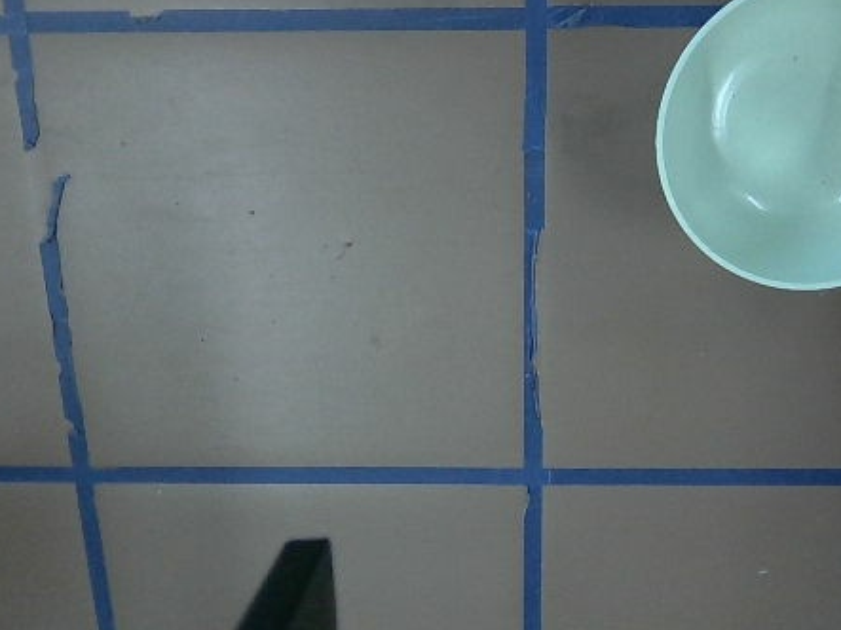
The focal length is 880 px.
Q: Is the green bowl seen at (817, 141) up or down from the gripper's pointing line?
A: Up.
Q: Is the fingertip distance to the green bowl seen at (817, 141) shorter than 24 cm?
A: No.
